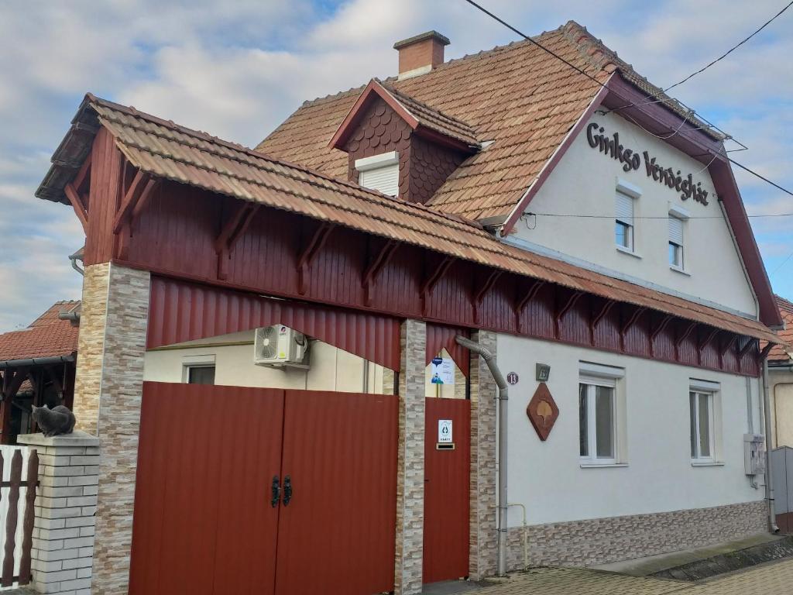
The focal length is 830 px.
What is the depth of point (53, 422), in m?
6.215
